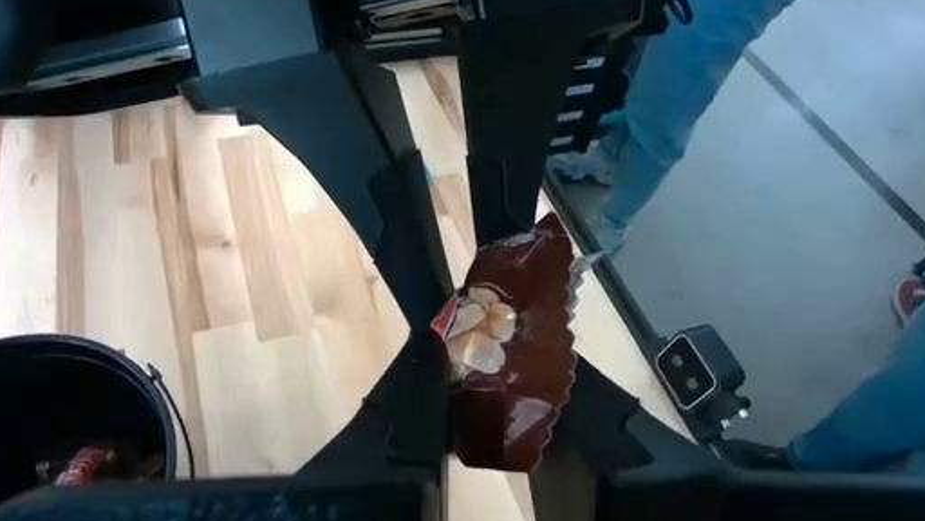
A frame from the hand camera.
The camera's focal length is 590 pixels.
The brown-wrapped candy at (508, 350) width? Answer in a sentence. To grasp the brown-wrapped candy at (508, 350), the gripper must open about 2 centimeters.
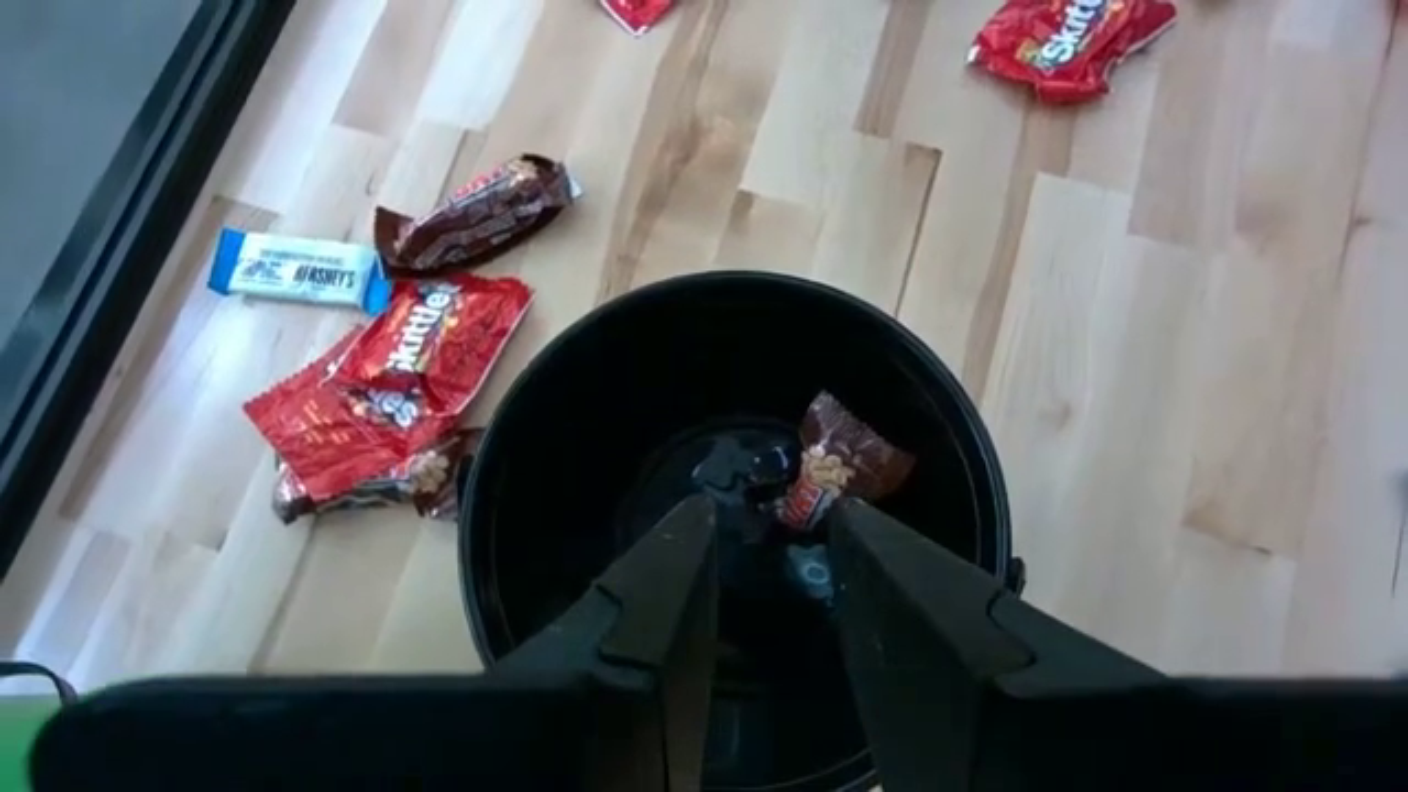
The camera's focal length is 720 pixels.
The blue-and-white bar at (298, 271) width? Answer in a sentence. To grasp the blue-and-white bar at (298, 271), the gripper must open about 3 centimeters.
